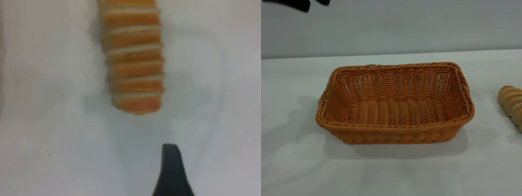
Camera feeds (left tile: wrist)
Q1. Range to the bread located at (132, 57)?
A1. 25.0 cm

Q2. I need the actual distance from the bread located at (132, 57) to pixel (124, 41), not the on-screen one.
A2. 1.8 cm

Q3. Pixel (73, 45) from pixel (94, 33), distance?
A3. 2.7 cm

Q4. Next, the distance between pixel (232, 64) and pixel (9, 59).
A4. 26.2 cm

Q5. Distance between pixel (118, 43) and pixel (77, 116) please
A5. 9.8 cm

Q6. Camera distance of pixel (77, 116)?
A6. 28.7 cm

Q7. the depth at pixel (232, 64)?
A7. 31.6 cm

Q8. Find the distance between pixel (124, 41) and the camera.
A8. 24.8 cm

